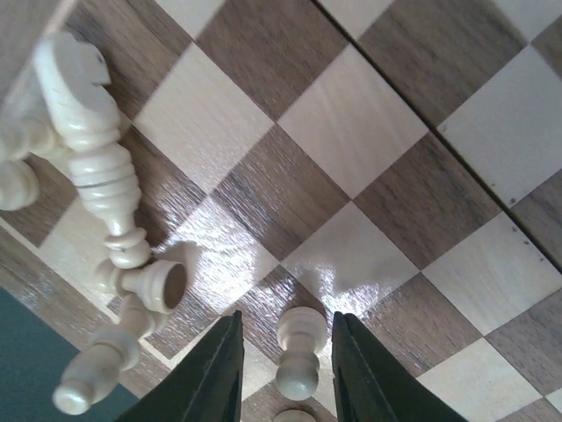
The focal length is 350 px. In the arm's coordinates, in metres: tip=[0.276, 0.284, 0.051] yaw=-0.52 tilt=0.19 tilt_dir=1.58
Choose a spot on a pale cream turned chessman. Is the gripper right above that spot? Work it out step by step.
Pale cream turned chessman: at (303, 327)
Going straight down, the gripper lands at: (291, 303)
Gap right in the picture ~ 0.004 m
Gap up in the picture ~ -0.005 m
Picture right, in the arm's axes = (cos(yaw), sin(yaw)) = (cos(-0.52), sin(-0.52)) = (0.868, -0.497)
Picture up, in the arm's axes = (-sin(yaw), cos(yaw)) = (0.497, 0.868)
Move = gap right * picture right + gap up * picture up = 0.004 * (0.868, -0.497) + (-0.005) * (0.497, 0.868) = (0.001, -0.006) m
Goal = tip + move = (0.276, 0.284) + (0.001, -0.006) = (0.277, 0.278) m
Length of the move = sqrt(0.001**2 + (-0.006)**2) = 0.006 m
Lined up (within 0.02 m)? 0.006 < 0.02, so yes
